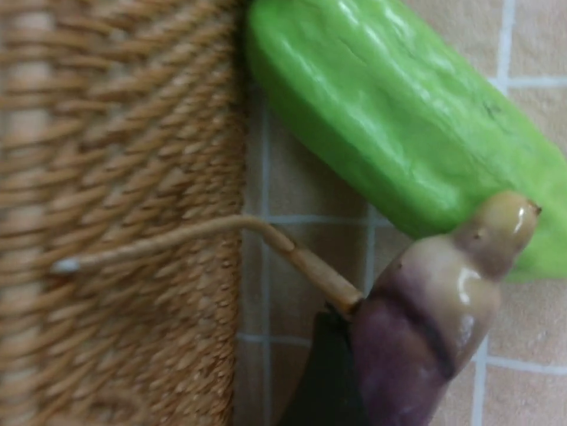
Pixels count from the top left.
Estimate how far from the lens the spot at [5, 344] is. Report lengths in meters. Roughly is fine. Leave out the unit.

0.09

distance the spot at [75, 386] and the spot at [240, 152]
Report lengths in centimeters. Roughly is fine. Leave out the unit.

10

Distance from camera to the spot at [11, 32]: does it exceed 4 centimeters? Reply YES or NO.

YES

